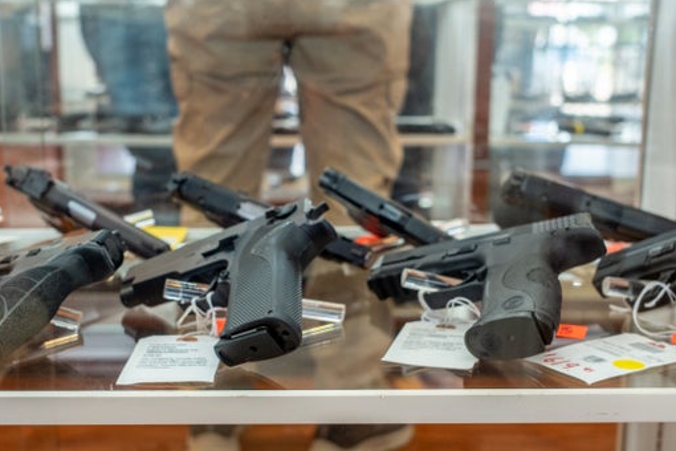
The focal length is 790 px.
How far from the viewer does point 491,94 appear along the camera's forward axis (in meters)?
2.06

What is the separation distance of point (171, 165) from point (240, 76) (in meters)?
0.53

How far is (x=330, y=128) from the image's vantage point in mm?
1328

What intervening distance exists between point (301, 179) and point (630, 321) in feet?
3.81

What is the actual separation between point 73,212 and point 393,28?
25.9 inches

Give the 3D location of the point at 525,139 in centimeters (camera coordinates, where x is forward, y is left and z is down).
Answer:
(195, -46, -21)

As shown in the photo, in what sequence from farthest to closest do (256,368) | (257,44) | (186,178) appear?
(257,44) → (186,178) → (256,368)

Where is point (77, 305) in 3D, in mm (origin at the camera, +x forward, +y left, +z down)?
(829, 273, 84)

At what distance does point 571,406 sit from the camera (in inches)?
24.0

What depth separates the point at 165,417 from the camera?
0.60 meters

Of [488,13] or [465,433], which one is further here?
[488,13]

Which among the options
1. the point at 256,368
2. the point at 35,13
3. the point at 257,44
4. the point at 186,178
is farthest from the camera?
the point at 35,13

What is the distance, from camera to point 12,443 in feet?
4.71

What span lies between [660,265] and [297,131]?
115cm

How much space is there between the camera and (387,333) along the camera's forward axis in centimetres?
76

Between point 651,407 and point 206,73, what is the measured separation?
2.97ft

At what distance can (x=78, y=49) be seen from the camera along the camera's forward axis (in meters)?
1.93

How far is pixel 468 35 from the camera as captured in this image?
80.2 inches

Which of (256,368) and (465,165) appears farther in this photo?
(465,165)

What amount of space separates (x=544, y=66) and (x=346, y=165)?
2.80 feet

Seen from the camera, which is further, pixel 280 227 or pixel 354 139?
pixel 354 139

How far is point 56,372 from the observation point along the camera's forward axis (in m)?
0.66

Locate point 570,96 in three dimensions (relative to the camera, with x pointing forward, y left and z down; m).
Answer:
(1.96, -0.57, -0.32)
